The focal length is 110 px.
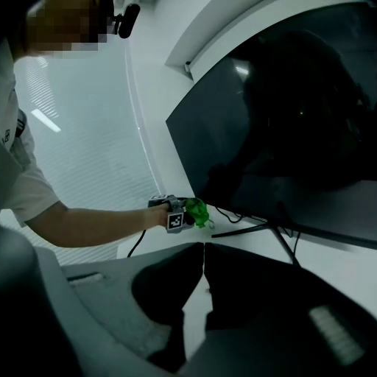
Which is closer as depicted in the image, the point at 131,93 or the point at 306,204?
the point at 306,204

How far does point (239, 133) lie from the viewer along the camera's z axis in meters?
0.187

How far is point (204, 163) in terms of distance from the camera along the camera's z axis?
0.328 metres

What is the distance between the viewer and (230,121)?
19.0 centimetres

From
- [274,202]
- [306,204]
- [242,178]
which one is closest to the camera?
[306,204]

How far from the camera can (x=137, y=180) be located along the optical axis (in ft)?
2.008

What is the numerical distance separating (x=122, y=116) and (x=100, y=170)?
0.319 meters

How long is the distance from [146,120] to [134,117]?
0.237ft

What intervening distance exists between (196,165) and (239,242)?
30.2 centimetres

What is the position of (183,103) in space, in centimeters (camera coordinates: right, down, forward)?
(-2.0, -24.0, 27.1)

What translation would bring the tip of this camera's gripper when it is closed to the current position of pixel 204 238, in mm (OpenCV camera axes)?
(53, 150, 320)

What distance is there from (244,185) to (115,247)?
0.772 meters

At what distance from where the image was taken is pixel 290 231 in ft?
0.802

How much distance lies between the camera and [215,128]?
0.758 feet

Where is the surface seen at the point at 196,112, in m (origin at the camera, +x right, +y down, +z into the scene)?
(0.015, -0.194, 0.254)

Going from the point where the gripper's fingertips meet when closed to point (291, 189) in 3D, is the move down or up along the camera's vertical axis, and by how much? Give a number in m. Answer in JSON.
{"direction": "up", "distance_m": 0.051}

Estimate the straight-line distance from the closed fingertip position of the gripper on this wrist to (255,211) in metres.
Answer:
0.209

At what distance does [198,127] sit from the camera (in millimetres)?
272

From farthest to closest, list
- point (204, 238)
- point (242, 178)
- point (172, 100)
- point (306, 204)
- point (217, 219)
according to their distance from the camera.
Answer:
point (172, 100) → point (217, 219) → point (204, 238) → point (242, 178) → point (306, 204)

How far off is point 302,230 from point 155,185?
66.7 centimetres

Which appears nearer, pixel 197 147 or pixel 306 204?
pixel 306 204

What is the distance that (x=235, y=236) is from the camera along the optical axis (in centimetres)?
35.7

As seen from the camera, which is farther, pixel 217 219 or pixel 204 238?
pixel 217 219

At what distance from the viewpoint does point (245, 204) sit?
0.864ft

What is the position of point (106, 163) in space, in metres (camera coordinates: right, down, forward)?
(-0.444, -0.133, 0.535)

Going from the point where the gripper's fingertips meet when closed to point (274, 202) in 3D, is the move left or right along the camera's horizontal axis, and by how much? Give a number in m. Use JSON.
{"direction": "right", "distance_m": 0.167}

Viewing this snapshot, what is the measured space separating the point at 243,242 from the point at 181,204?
252 mm
